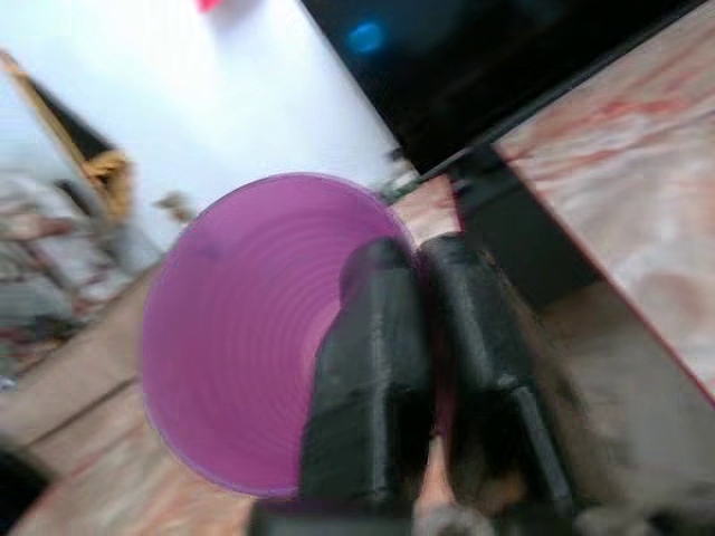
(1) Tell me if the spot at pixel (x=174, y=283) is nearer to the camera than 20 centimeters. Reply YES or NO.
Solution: YES.
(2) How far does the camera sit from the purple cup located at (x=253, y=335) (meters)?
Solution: The depth is 0.135 meters.
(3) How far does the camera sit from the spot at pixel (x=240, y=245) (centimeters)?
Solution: Around 12.8 centimeters.
